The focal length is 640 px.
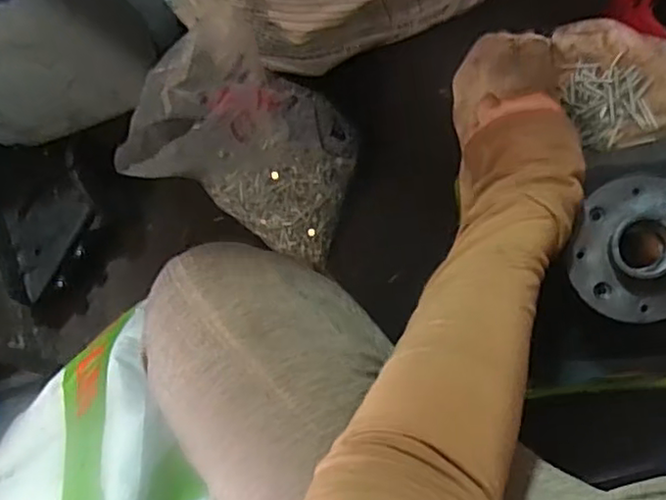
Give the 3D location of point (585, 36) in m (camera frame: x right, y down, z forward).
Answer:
(0.199, -0.161, 0.518)

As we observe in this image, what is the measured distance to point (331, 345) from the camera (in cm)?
35.1

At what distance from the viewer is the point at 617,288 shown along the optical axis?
1.385ft

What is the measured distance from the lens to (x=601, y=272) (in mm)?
426

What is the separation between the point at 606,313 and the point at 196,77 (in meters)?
0.424

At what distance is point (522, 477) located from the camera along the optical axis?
1.247 feet

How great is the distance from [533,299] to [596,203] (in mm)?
105

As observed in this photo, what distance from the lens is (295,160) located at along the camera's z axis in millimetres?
788

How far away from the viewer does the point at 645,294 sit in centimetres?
41.8

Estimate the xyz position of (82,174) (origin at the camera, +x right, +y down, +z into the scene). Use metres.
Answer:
(-0.296, -0.082, 0.817)

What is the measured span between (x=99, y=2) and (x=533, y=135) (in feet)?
1.798

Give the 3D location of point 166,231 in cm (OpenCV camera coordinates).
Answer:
(-21.8, -1.6, 88.5)

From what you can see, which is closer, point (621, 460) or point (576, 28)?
point (576, 28)

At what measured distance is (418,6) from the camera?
0.694 m

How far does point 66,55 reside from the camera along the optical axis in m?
0.752

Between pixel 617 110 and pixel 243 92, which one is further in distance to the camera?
pixel 243 92

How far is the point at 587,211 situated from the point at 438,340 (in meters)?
0.172

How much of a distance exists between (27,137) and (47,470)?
0.465 m

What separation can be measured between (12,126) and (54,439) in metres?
0.423

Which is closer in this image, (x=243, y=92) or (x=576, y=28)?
(x=576, y=28)

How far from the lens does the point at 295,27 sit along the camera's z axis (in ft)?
2.265
